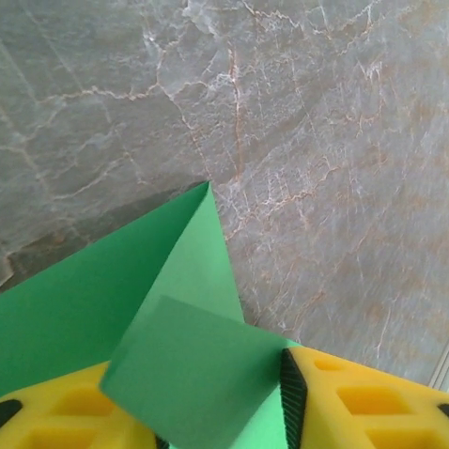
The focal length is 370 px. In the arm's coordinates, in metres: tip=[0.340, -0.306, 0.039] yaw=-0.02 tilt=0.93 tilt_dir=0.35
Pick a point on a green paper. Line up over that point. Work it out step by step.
Green paper: at (195, 371)
Going straight down, the gripper lands at: (228, 363)
Gap right in the picture ~ -0.024 m
Gap up in the picture ~ 0.014 m (measured in the arm's xy plane; from this camera angle, the point appears below the landing spot)
Picture right, in the arm's axes = (cos(yaw), sin(yaw)) = (cos(-0.02), sin(-0.02)) = (1.000, -0.020)
Picture up, in the arm's axes = (-sin(yaw), cos(yaw)) = (0.020, 1.000)
Move = gap right * picture right + gap up * picture up = -0.024 * (1.000, -0.020) + 0.014 * (0.020, 1.000) = (-0.024, 0.014) m
Goal = tip + move = (0.340, -0.306) + (-0.024, 0.014) = (0.316, -0.292) m
Length of the move = sqrt((-0.024)**2 + 0.014**2) = 0.028 m
Lined up already (within 0.02 m)? 0.028 >= 0.02, so no
